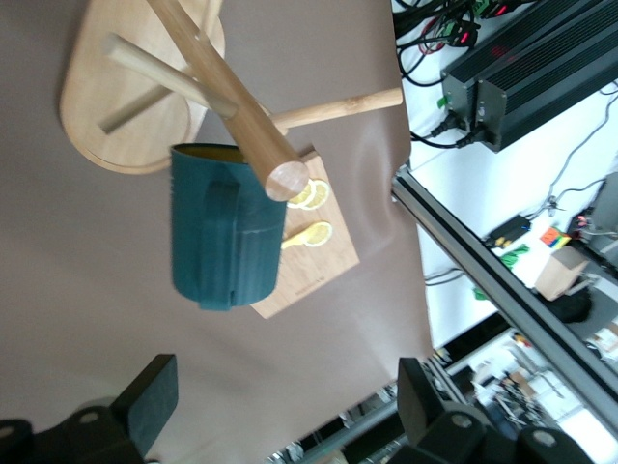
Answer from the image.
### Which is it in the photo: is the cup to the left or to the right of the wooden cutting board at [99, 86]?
right

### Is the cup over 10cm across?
no

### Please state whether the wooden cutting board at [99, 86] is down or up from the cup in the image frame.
up

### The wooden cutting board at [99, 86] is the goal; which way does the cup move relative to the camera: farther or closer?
farther

